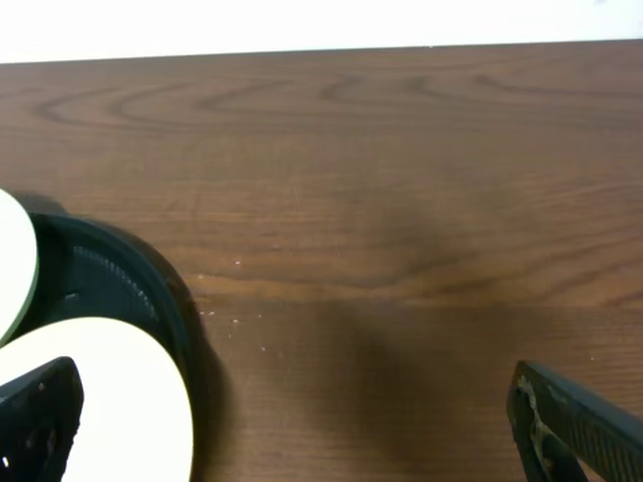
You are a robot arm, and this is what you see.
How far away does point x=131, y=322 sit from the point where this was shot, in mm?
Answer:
304
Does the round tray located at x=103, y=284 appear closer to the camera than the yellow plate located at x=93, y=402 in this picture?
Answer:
No.
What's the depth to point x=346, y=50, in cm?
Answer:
51.7
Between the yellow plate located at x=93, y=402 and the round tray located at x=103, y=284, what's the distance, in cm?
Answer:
9.5
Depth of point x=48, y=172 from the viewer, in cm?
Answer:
40.4
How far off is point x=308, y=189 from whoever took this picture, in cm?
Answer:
38.5
